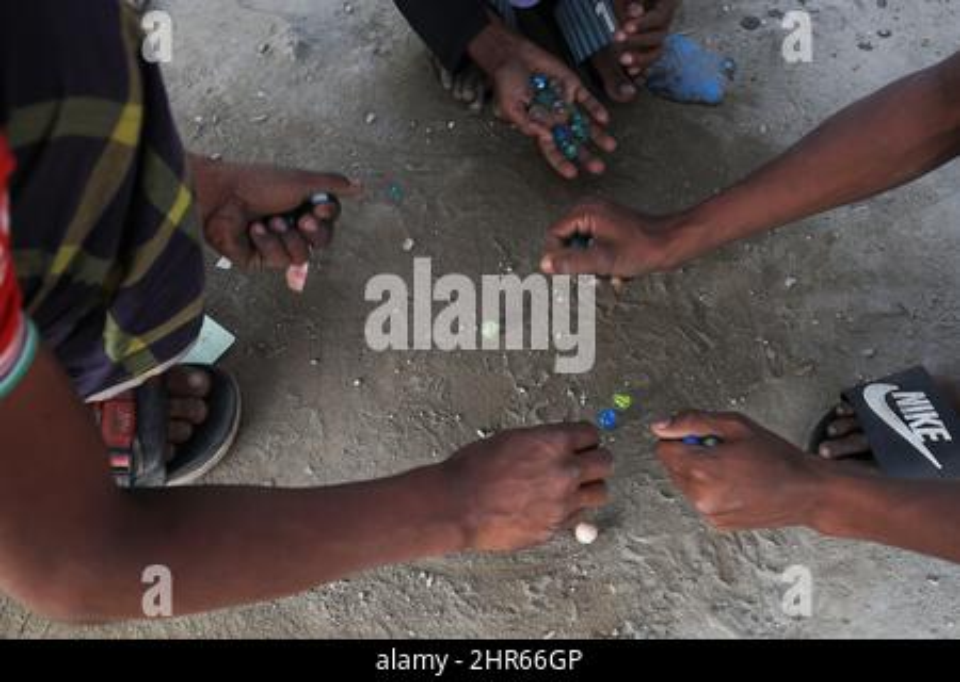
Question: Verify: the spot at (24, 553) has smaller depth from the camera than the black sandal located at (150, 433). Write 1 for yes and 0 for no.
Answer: 1

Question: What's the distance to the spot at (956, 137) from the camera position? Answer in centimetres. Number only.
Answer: 125

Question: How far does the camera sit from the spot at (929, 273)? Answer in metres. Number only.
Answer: 1.43

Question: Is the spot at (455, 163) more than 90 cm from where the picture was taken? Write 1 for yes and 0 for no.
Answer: 1

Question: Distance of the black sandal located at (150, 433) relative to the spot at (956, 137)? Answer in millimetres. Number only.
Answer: 747

